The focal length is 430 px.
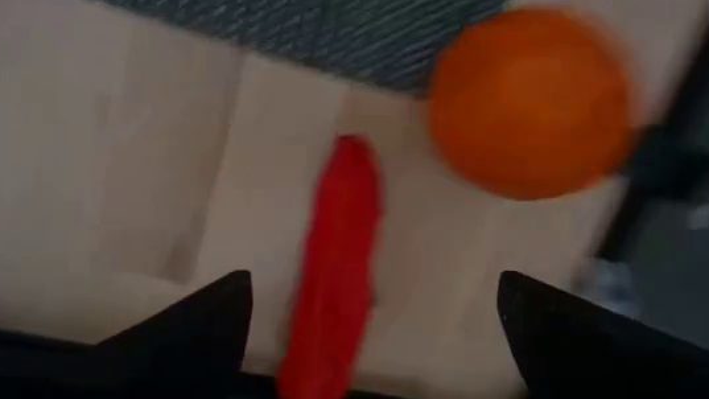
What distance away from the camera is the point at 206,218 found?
7.72 inches

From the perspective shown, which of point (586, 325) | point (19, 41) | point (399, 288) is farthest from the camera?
point (399, 288)

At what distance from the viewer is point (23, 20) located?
0.164m

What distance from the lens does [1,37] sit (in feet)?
0.540

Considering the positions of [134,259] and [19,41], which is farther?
[134,259]

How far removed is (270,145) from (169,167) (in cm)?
4.5

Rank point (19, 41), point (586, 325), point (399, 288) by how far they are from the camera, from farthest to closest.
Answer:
point (399, 288)
point (19, 41)
point (586, 325)

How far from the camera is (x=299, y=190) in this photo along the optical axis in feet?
0.656

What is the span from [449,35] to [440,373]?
17.9 cm

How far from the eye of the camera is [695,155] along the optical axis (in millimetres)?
223

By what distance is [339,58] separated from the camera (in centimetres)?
18.7

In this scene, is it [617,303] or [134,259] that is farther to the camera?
[617,303]

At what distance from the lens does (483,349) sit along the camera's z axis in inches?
9.55

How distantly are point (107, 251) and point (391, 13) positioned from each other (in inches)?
6.55

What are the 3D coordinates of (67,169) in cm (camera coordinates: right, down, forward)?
(-12.5, -1.3, 18.1)

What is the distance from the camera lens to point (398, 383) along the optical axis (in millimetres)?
239

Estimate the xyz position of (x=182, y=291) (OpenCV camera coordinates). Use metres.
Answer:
(-0.084, 0.045, 0.203)

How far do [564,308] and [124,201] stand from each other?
180 mm

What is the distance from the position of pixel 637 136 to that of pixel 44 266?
288mm

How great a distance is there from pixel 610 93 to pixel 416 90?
3.07 inches

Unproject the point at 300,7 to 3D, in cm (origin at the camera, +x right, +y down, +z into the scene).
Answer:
(-2.3, -7.9, 17.9)

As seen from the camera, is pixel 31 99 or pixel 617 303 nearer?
pixel 31 99

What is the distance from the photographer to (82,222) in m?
0.187
